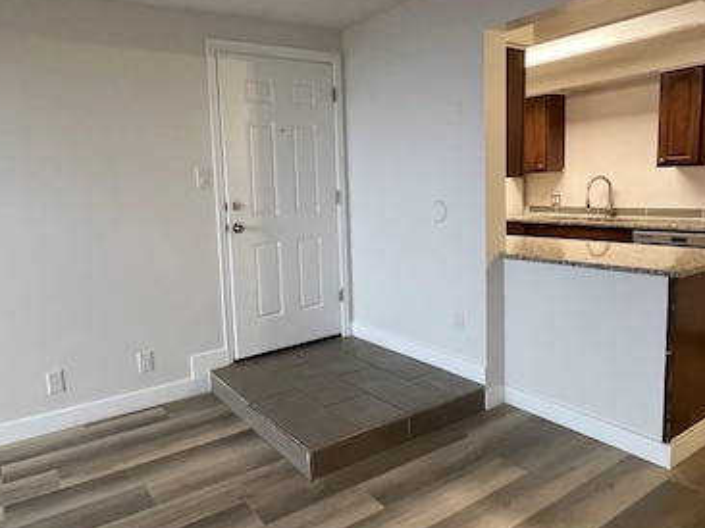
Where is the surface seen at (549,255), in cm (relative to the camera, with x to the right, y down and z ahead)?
(105, -6, 299)

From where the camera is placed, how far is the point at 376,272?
3.81m

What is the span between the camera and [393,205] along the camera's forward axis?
11.7 feet

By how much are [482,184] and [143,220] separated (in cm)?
200

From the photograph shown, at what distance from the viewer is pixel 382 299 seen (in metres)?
3.80

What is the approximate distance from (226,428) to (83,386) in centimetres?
89

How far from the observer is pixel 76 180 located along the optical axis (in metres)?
2.67

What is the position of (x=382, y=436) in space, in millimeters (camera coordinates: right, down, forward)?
(125, 873, 2661)

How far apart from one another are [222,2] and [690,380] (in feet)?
10.4

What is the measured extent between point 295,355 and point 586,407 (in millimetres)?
1782

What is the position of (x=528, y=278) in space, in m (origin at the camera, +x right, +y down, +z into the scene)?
(0.95, 0.07, 3.03)

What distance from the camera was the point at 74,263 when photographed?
2714 millimetres

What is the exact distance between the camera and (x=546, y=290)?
9.72ft

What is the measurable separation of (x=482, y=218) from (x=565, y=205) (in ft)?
9.65

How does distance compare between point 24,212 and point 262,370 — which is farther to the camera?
point 262,370

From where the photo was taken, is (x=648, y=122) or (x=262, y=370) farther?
(x=648, y=122)

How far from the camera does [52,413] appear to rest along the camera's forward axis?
8.89 feet

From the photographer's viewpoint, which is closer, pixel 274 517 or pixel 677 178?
pixel 274 517

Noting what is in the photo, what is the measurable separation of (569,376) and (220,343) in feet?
6.85

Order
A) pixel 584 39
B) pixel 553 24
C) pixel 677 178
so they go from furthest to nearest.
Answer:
pixel 677 178
pixel 584 39
pixel 553 24

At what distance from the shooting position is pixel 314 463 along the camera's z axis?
239 centimetres

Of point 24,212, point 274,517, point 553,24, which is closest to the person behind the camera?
point 274,517

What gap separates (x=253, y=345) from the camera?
3.54m
